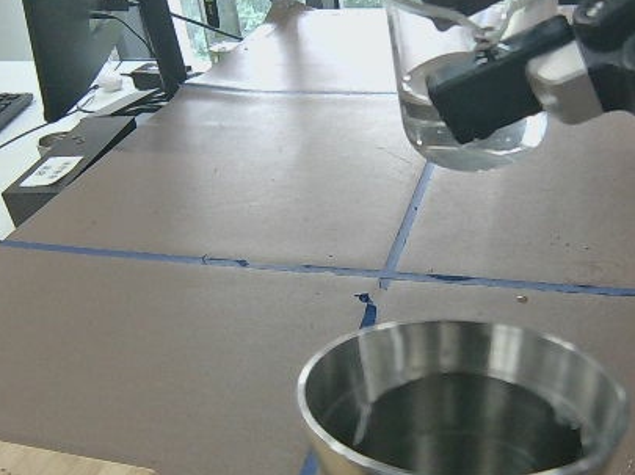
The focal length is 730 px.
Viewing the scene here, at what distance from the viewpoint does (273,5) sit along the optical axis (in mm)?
1343

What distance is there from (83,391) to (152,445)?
0.089m

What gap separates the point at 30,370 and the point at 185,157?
0.362m

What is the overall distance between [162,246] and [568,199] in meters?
0.395

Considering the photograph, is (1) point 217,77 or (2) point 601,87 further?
(1) point 217,77

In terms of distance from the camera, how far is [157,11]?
44.13 inches

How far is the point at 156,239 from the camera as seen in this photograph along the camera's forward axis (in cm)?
73.1

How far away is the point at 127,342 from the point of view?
0.601 meters

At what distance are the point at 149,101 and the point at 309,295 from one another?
697 millimetres

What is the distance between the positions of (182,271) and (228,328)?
0.339 feet

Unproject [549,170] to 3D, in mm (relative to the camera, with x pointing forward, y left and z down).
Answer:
(746, -243, -71)

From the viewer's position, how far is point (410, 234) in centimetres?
67.8

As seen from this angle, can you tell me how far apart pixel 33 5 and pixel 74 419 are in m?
0.538

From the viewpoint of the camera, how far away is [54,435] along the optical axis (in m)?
0.524

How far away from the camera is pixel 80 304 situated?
25.77 inches

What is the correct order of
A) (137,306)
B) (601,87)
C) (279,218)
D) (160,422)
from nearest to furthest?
(601,87) → (160,422) → (137,306) → (279,218)

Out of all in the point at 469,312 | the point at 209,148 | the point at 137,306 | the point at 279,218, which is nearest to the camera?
the point at 469,312

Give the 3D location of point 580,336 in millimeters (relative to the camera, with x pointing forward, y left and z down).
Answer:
(527, -195, 74)

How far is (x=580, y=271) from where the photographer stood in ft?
1.944

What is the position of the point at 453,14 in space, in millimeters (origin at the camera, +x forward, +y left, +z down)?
(211, -40, -66)

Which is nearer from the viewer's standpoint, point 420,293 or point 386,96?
point 420,293

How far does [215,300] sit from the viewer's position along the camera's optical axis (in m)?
0.632
